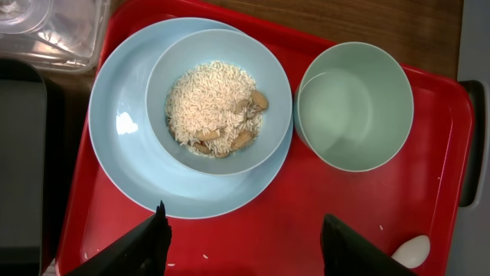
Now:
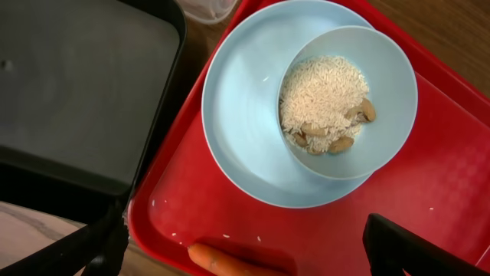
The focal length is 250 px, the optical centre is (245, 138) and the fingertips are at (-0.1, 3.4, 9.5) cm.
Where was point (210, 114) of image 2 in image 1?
[110, 154]
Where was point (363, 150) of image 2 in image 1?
[265, 137]
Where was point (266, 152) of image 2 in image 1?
[179, 171]
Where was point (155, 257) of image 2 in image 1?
out of view
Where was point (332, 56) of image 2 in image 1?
[208, 63]
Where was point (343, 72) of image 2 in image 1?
[223, 73]
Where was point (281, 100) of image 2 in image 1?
[168, 117]
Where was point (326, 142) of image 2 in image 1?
[228, 142]
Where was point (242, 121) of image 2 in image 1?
[146, 150]
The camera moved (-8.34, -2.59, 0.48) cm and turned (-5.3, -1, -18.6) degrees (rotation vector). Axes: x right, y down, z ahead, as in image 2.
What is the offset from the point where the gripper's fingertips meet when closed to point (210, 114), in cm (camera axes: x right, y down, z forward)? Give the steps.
Same point in image 1: (110, 154)
Lens distortion: small
Without the rotation = (110, 154) rotated by (5.3, 1, 18.6) degrees = (120, 88)
Shift in x = 120 − 210 = -90 px
Pixels from centre = 120 − 245 = -125 px
Depth = (focal length × move right − pixels from centre × move ahead) / shift = (250 × (-8.34) − (-125) × 0.48) / (-90) = (-2085 − (-60)) / (-90) = -2025 / (-90) = 22.5 cm
Right of the camera = (x − centre x) × depth / focal length = (210 − 245) × 22.5 / 250 = -3.1 cm
Down from the camera = (y − centre y) × depth / focal length = (114 − 138) × 22.5 / 250 = -2.2 cm
Offset = (right, down, depth) − fingertips = (-3.1, -2.2, 22.5) − (-0.1, 3.4, 9.5) = (-3.0, -5.6, 13.0) cm
Would the fingertips close on that exact spot? no
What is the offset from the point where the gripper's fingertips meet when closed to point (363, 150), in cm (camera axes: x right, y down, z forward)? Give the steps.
Same point in image 1: (265, 137)
Lens distortion: small
Without the rotation = (265, 137) rotated by (5.3, 1, 18.6) degrees = (272, 121)
Shift in x = 272 − 363 = -91 px
Pixels from centre = 272 − 245 = 27 px
Depth = (focal length × move right − pixels from centre × move ahead) / shift = (250 × (-8.34) − 27 × 0.48) / (-91) = (-2085 − 12.96) / (-91) = -2097.96 / (-91) = 23.1 cm
Right of the camera = (x − centre x) × depth / focal length = (363 − 245) × 23.1 / 250 = 10.9 cm
Down from the camera = (y − centre y) × depth / focal length = (150 − 138) × 23.1 / 250 = 1.1 cm
Offset = (right, down, depth) − fingertips = (10.9, 1.1, 23.1) − (-0.1, 3.4, 9.5) = (11.0, -2.3, 13.6) cm
Would the fingertips close on that exact spot? no
